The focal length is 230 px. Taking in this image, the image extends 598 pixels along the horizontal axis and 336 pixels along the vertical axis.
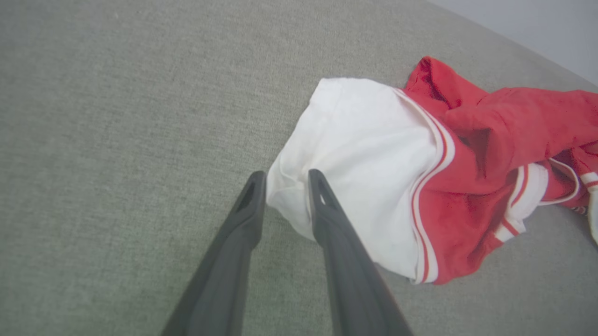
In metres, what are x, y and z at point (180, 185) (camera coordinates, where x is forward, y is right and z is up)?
(0.138, -0.071, -0.015)

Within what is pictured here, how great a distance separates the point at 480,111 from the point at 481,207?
0.068m

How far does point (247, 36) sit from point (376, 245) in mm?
191

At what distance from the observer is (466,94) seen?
20.9cm

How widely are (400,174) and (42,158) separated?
20.8 centimetres

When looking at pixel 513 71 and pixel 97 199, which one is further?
pixel 513 71

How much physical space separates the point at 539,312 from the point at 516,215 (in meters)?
0.105

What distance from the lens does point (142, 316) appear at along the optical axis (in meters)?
0.113

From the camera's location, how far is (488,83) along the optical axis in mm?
262

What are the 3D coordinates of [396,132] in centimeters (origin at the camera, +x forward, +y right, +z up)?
(14.3, 6.2, 1.8)

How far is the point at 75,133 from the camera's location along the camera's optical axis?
133mm

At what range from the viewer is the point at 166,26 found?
181 mm

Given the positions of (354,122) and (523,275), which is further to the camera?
(523,275)

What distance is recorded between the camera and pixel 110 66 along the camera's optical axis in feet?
0.509

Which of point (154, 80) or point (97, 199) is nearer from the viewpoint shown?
point (97, 199)

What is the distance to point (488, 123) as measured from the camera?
0.479 ft

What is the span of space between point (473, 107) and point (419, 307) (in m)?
0.141

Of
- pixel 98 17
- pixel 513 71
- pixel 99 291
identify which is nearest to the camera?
pixel 99 291

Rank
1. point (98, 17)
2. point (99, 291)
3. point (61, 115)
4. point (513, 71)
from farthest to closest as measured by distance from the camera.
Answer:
point (513, 71)
point (98, 17)
point (61, 115)
point (99, 291)

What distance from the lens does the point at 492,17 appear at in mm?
476

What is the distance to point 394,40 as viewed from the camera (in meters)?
0.248

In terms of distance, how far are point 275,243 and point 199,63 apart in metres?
0.142

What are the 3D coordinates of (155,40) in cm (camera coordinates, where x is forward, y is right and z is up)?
(17.2, -10.9, 9.3)
